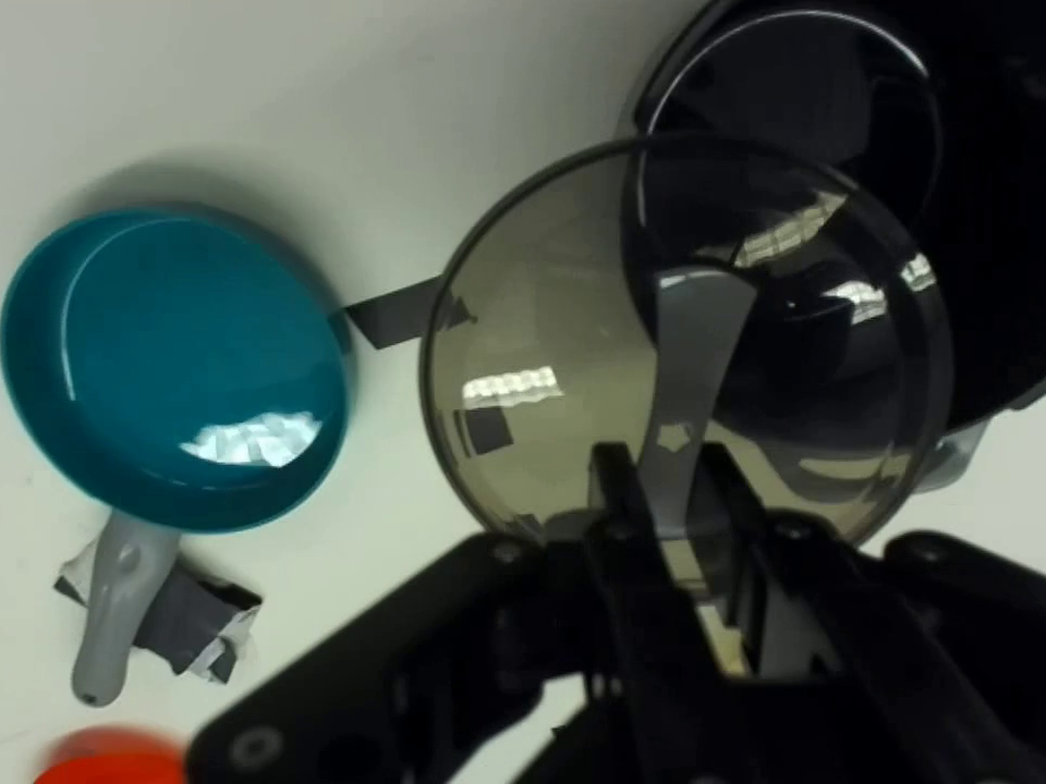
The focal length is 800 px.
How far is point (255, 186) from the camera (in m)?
0.26
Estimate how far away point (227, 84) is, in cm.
24.5
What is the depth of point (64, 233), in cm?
24.5
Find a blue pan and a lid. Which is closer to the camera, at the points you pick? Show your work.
Blue pan: pixel (172, 352), depth ≈ 28.0 cm
Lid: pixel (676, 224), depth ≈ 17.0 cm
Depths: 17.0 < 28.0
Closer: lid
